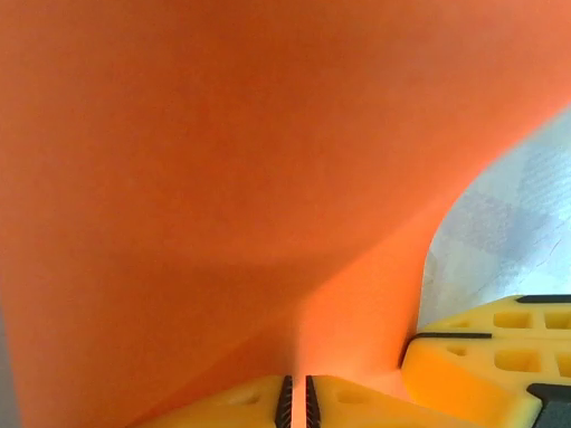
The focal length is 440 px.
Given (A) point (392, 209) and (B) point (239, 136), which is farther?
(A) point (392, 209)

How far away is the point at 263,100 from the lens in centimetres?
6.3

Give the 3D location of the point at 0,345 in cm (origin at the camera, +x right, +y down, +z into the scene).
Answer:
(-3.4, 1.6, 5.1)

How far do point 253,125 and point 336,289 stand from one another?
4.3cm

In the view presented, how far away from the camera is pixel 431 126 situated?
96 mm

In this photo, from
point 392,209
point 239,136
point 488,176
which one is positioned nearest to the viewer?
point 239,136

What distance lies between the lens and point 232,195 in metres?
0.066

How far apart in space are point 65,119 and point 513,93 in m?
0.114

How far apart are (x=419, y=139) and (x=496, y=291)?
100mm

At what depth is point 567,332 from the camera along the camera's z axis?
111mm

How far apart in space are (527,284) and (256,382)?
0.526 feet

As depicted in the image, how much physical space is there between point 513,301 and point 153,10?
0.414 feet

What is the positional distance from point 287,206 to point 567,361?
8.2 cm

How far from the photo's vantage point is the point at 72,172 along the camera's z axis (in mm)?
50

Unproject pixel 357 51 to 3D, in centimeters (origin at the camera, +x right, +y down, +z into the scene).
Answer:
(1.2, -2.6, 7.2)

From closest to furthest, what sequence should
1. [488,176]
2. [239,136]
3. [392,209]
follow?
[239,136] < [392,209] < [488,176]

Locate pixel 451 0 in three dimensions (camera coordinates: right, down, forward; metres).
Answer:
(0.032, -0.041, 0.084)

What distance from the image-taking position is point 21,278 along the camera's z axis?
50 mm

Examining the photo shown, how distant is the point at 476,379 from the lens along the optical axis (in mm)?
102

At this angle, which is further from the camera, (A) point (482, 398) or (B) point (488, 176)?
(B) point (488, 176)

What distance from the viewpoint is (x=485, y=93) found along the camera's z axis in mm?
108

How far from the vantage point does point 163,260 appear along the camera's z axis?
0.061m

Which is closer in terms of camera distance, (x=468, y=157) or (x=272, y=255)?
(x=272, y=255)
